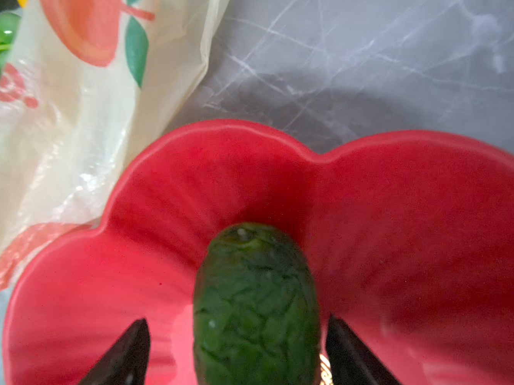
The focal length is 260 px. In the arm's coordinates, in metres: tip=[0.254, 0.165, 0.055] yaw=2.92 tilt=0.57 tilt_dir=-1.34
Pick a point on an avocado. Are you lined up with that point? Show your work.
Avocado: at (254, 321)
Where the gripper would land: (231, 332)
Error right in the picture ≈ 0.010 m
Error up in the picture ≈ 0.009 m
Picture right, in the arm's axes = (cos(yaw), sin(yaw)) = (cos(2.92), sin(2.92)) = (-0.976, 0.220)
Picture up, in the arm's axes = (-sin(yaw), cos(yaw)) = (-0.220, -0.976)
Move = error right × picture right + error up × picture up = 0.010 × (-0.976, 0.220) + 0.009 × (-0.220, -0.976) = (-0.012, -0.007) m
Target = tip + move = (0.254, 0.165) + (-0.012, -0.007) = (0.242, 0.158) m
Length of the move = √((-0.012)² + (-0.007)²) = 0.014 m
Lined up (within 0.02 m)? 0.014 < 0.02, so yes
